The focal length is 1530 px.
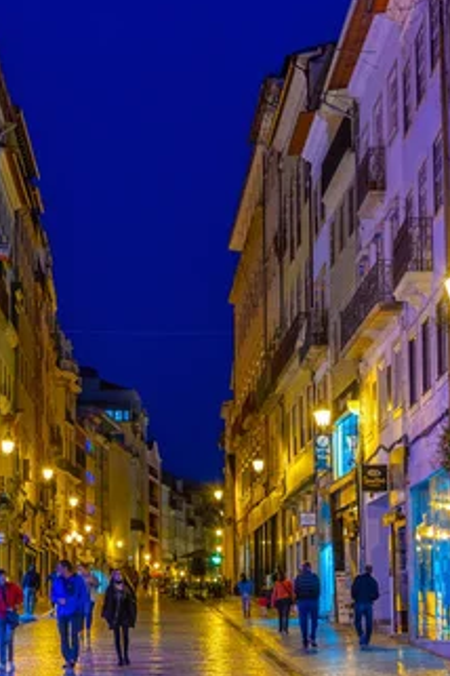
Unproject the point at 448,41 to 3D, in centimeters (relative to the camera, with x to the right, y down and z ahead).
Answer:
(399, -527, 2791)

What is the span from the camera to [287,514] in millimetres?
58801

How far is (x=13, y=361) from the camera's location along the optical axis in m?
63.7

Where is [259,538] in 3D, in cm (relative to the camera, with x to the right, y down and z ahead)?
(165, 945, 7209)

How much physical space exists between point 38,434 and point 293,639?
149 ft

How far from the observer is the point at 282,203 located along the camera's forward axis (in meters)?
60.4

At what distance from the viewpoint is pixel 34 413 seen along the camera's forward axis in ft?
251

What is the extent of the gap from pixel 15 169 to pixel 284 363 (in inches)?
608

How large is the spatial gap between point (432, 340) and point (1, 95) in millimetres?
30620

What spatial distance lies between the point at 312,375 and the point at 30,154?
2638cm

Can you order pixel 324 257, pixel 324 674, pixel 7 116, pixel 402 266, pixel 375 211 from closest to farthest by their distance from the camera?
pixel 324 674
pixel 402 266
pixel 375 211
pixel 324 257
pixel 7 116

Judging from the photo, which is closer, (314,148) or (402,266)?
(402,266)

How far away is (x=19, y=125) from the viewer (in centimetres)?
6401

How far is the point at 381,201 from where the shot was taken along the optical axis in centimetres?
3603

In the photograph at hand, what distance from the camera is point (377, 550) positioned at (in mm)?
38483

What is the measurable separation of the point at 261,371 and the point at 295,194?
41.1 ft

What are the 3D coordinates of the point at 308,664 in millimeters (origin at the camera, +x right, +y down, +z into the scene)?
(1399, 5460, 25399)

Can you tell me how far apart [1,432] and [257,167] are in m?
19.5

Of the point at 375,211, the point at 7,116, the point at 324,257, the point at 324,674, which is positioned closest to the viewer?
the point at 324,674

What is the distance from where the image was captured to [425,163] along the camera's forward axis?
3075 centimetres

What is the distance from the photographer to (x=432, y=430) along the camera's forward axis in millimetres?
29675

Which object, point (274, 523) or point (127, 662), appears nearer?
point (127, 662)

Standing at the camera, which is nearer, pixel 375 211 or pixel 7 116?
pixel 375 211
